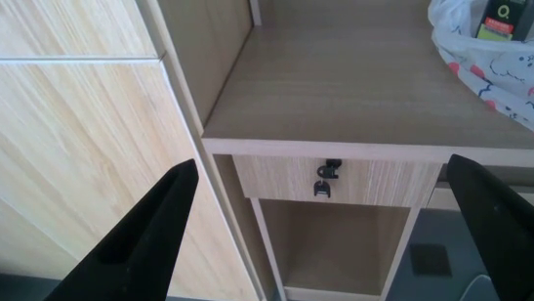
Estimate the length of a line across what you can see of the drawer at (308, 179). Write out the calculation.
True size ≈ 27.1 cm
Edges: (239, 176), (433, 185)
Size in the image = sqrt((433 - 239)^2 + (185 - 176)^2) = 194 px
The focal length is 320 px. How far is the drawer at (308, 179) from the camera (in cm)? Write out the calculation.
Depth = focal length * true size / size in the image = 320 * 27.1 / 194 = 44.7 cm
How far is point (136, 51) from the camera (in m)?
0.315
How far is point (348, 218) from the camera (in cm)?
93.7
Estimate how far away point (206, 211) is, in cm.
52.6
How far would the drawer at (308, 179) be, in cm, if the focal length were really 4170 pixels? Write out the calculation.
Depth = focal length * true size / size in the image = 4170 * 27.1 / 194 = 582.5 cm
